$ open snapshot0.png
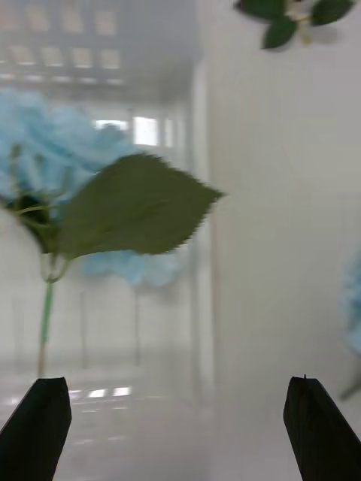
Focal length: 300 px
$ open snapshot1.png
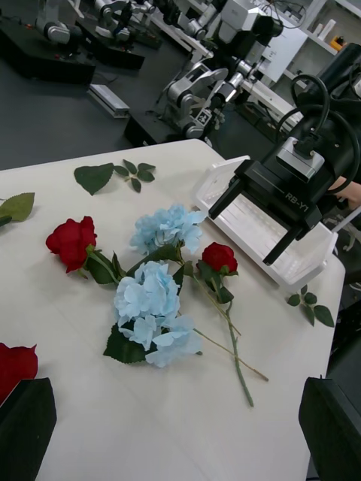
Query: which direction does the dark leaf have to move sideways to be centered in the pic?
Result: right
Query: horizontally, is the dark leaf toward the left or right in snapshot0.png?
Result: right
